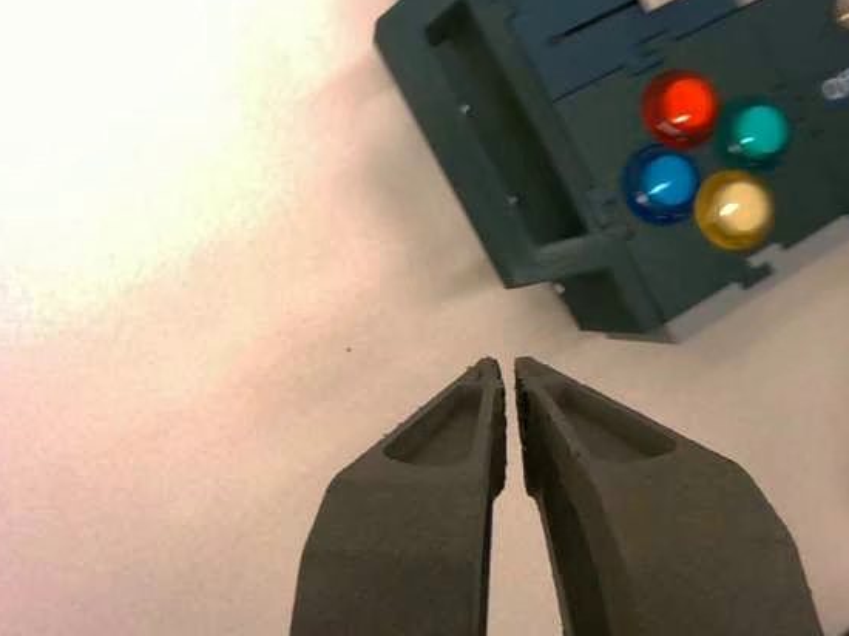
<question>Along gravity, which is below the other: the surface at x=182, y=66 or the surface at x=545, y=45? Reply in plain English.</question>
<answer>The surface at x=182, y=66 is lower.</answer>
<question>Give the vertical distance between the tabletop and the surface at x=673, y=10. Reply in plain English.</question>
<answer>Its height is 0.09 m.</answer>
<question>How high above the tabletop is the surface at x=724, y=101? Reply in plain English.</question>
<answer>It's 0.09 m up.</answer>
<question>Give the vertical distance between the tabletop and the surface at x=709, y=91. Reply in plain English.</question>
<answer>It's 0.10 m up.</answer>
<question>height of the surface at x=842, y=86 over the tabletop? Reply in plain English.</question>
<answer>Its height is 0.09 m.</answer>
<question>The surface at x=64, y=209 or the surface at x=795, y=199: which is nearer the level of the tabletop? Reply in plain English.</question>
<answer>The surface at x=64, y=209 is lower.</answer>
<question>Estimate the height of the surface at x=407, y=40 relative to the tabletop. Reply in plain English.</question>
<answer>Its height is 0.09 m.</answer>
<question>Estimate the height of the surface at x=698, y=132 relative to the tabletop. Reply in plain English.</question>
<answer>Its height is 0.09 m.</answer>
